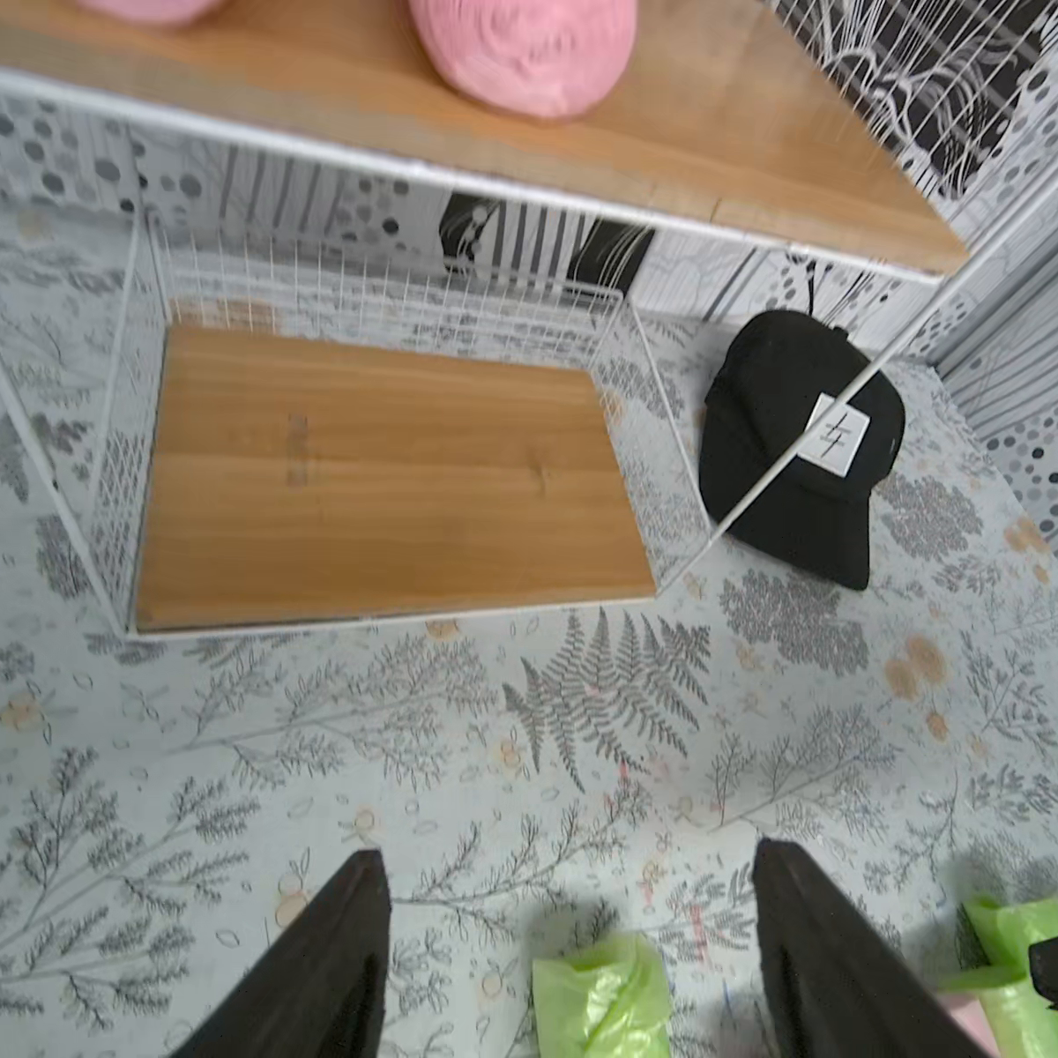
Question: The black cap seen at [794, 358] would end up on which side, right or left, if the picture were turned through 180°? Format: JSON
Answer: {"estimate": "left"}

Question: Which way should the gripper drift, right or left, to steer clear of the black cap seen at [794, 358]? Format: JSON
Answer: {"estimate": "left"}

